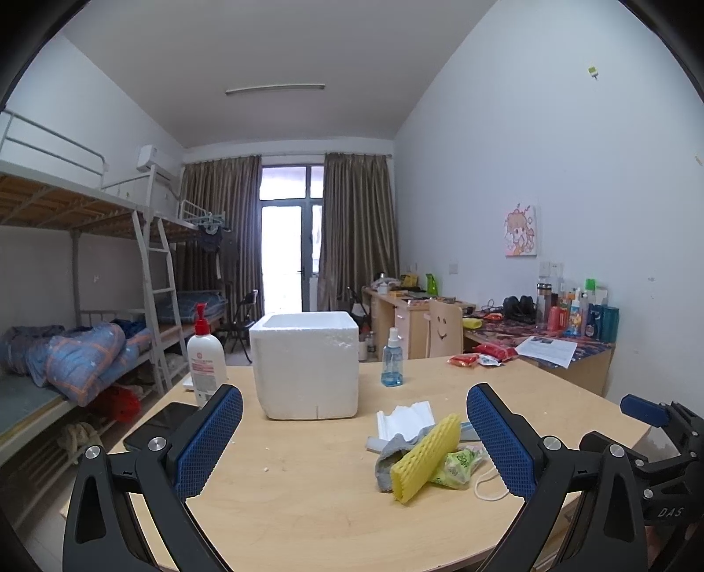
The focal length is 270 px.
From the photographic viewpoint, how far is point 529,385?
1.689ft

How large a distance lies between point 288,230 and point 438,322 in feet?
10.263

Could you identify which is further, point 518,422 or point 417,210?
point 417,210

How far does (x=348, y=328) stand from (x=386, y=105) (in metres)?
3.508

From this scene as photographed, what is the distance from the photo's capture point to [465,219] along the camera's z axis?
6.592ft

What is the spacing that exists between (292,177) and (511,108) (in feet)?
10.853

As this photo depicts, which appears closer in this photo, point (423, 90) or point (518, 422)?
point (518, 422)

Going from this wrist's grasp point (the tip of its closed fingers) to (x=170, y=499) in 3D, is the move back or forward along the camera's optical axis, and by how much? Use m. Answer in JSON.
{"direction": "back", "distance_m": 0.090}

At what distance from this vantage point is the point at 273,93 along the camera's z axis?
2.342 meters

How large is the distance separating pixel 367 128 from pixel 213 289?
3.259 m

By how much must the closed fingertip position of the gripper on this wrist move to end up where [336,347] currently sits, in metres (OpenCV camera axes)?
(-0.027, 0.030, 0.288)

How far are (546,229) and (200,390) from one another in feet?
5.288

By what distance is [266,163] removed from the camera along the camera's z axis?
356.4 cm

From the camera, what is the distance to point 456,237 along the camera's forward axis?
2202 mm

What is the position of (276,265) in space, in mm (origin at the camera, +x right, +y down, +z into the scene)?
(-1138, -595, 3862)

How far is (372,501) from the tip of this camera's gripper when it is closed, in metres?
0.220

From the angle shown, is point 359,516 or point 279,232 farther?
point 279,232

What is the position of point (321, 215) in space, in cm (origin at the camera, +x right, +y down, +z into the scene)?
(-46.8, -129.9, 370.8)

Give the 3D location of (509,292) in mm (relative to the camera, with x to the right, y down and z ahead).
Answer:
(992, -87, 1535)

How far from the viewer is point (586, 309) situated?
0.866m

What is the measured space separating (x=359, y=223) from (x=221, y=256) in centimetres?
196.0

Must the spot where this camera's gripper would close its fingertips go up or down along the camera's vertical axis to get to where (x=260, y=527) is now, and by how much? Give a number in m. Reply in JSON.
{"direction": "down", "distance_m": 0.192}

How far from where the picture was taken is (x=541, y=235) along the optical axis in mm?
1201

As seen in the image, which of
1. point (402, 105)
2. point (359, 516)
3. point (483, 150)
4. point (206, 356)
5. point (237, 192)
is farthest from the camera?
point (237, 192)

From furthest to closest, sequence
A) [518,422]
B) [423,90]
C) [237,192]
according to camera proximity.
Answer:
[237,192] > [423,90] > [518,422]

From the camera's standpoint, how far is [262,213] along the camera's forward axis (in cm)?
373.8

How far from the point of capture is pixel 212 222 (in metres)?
2.693
